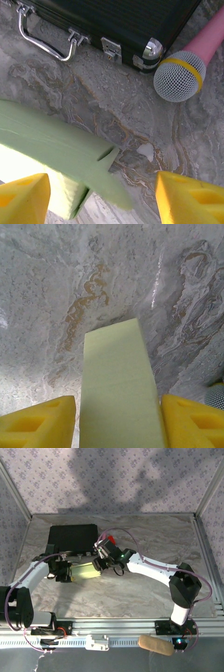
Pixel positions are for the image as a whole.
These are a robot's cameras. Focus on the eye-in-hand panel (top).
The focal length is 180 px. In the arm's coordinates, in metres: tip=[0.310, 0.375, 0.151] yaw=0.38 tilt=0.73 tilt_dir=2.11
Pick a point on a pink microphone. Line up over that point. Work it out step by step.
Pink microphone: pixel (184, 74)
Spot straight below the gripper: (117, 171)
Offset right in the image ≈ 0.074 m
Offset up in the image ≈ 0.093 m
Image right, in the arm's axes = (cos(yaw), sin(yaw)) = (cos(0.38), sin(0.38)) = (0.929, 0.371)
Image up, in the arm's axes = (-sin(yaw), cos(yaw)) = (-0.371, 0.929)
Move = offset right * image right + offset up * image up = 0.074 * (0.929, 0.371) + 0.093 * (-0.371, 0.929) = (0.034, 0.114) m
New position = tip + move = (0.310, 0.375) + (0.034, 0.114) = (0.344, 0.489) m
Distance to move = sqrt(0.034^2 + 0.114^2) = 0.119 m
Lined up before the move (within 0.02 m)? 0.119 >= 0.02, so no
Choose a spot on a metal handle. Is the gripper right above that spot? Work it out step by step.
Metal handle: pixel (40, 44)
Spot straight below the gripper: (117, 171)
Offset right in the image ≈ -0.100 m
Offset up in the image ≈ 0.175 m
Image right, in the arm's axes = (cos(yaw), sin(yaw)) = (cos(0.38), sin(0.38)) = (0.929, 0.371)
Image up, in the arm's axes = (-sin(yaw), cos(yaw)) = (-0.371, 0.929)
Move = offset right * image right + offset up * image up = -0.100 * (0.929, 0.371) + 0.175 * (-0.371, 0.929) = (-0.158, 0.125) m
New position = tip + move = (0.310, 0.375) + (-0.158, 0.125) = (0.152, 0.500) m
Distance to move = sqrt((-0.158)^2 + 0.125^2) = 0.201 m
Lined up (within 0.02 m)? 0.201 >= 0.02, so no
